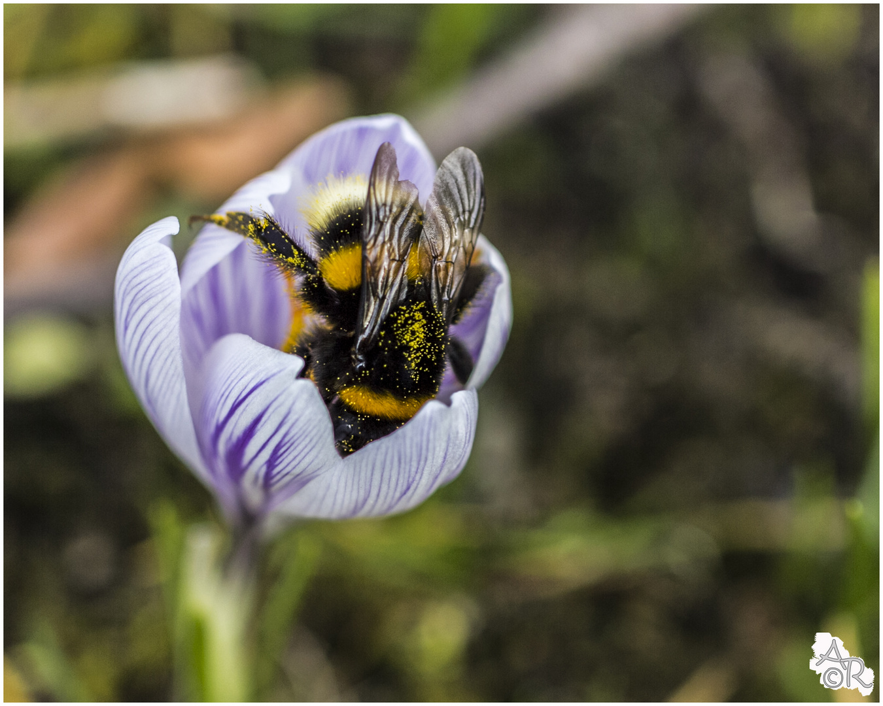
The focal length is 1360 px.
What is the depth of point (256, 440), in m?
0.104
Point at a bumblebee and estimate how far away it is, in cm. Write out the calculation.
Position in the image: (379, 287)
Edge pixels: (352, 452), (395, 150)
Size in the image = √((395 - 352)² + (452 - 150)²) = 305 px
Real size ≈ 2.3 cm
Distance = focal length × real size / size in the image = 1360 × 2.3 / 305 = 10.3 cm
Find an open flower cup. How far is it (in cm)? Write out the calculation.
Position in the image: (256, 380)
Edge pixels: (221, 207), (362, 514)
Size in the image = √((362 - 221)² + (514 - 207)²) = 338 px
Real size ≈ 2.6 cm
Distance = focal length × real size / size in the image = 1360 × 2.6 / 338 = 10.5 cm
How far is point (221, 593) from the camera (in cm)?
12.3
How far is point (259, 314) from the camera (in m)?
0.116
